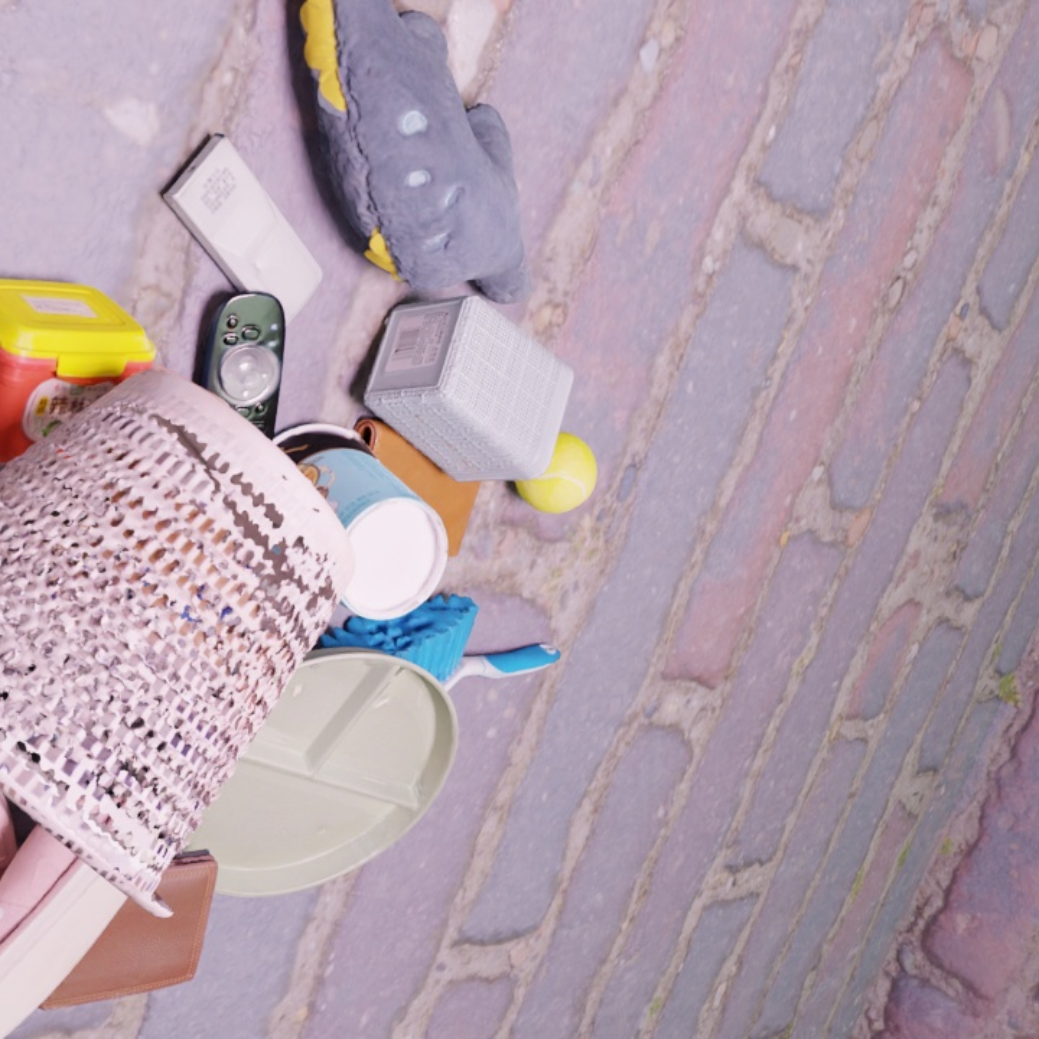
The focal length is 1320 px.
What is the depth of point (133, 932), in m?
0.885
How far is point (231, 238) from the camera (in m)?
0.768
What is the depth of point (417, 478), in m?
0.948
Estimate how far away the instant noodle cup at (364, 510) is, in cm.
84.0
